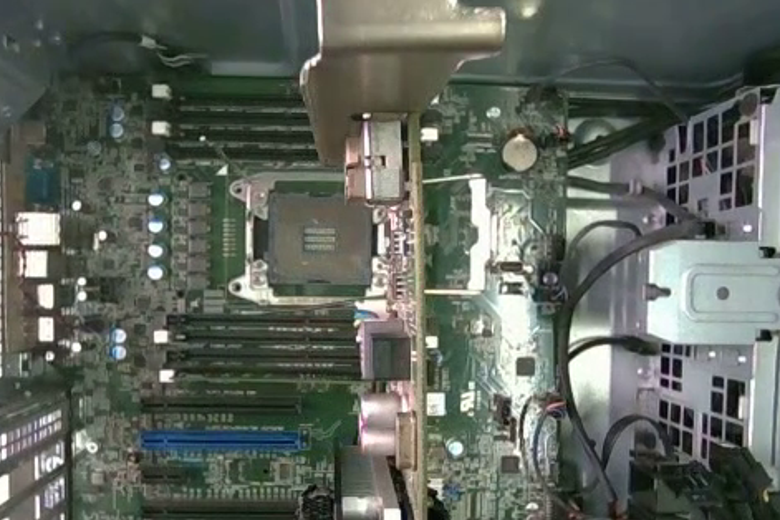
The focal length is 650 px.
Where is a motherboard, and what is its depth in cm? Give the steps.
Position in the image: (221, 274)
Endpoints: (45, 342), (550, 329)
Span in pixels = √((550 - 45)² + (342 - 329)²) = 505 px
Real span ≈ 28.8 cm
Distance = focal length · real span / span in pixels = 650 · 28.8 / 505 = 37.1 cm
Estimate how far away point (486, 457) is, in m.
0.38
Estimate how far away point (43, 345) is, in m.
0.36
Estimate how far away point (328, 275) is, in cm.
37.3
